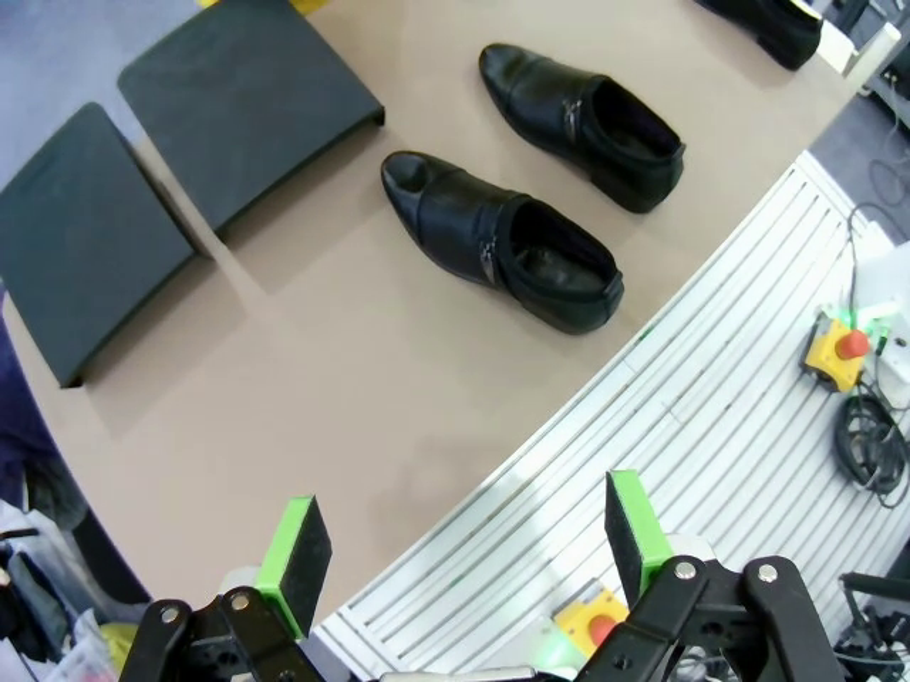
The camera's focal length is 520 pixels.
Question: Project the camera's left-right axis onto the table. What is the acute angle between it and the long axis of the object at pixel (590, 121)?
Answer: 42°

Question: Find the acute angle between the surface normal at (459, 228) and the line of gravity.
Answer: 47°

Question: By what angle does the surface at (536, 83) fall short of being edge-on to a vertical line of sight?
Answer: 57°

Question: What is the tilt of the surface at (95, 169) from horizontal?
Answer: 13°

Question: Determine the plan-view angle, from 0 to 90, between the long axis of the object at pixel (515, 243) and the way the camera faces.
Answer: 52°

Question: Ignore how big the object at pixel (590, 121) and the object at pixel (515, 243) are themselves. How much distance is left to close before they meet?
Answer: 88 mm

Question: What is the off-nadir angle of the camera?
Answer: 11°

